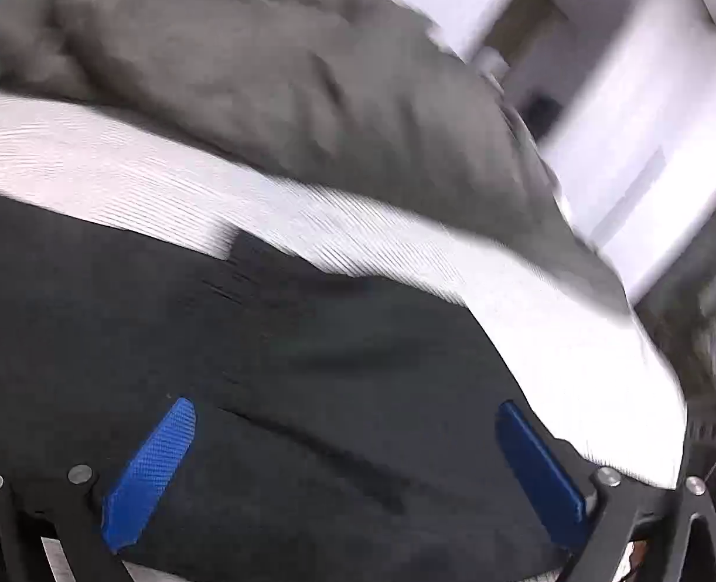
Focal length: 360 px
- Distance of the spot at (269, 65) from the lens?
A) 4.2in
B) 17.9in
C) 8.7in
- B
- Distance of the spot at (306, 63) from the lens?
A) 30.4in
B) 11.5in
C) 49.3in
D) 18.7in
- D
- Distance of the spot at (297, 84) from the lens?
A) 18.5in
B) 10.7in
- A
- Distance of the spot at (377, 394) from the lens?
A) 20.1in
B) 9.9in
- B
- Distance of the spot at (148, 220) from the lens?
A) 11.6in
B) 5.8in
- A
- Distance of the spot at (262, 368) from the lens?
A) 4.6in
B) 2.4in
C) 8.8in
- C
